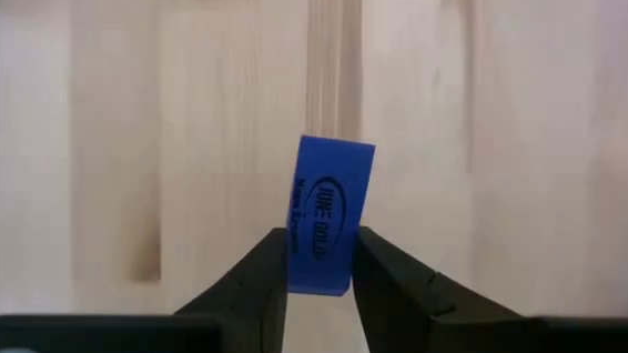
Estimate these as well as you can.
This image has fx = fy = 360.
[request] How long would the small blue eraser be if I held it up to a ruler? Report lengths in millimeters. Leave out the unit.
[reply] 45
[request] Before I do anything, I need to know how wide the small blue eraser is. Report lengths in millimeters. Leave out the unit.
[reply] 20
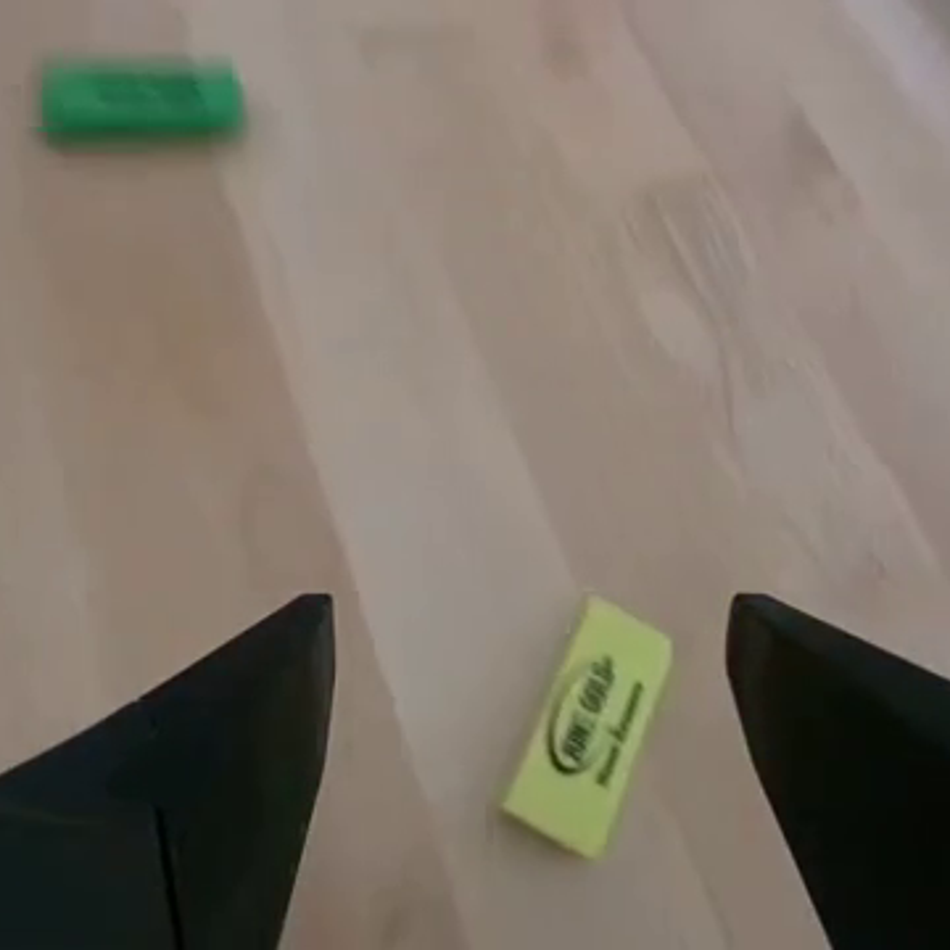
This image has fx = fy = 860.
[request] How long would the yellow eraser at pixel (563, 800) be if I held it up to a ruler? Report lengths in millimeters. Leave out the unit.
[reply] 47
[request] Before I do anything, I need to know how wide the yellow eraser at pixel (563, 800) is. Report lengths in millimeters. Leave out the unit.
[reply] 20
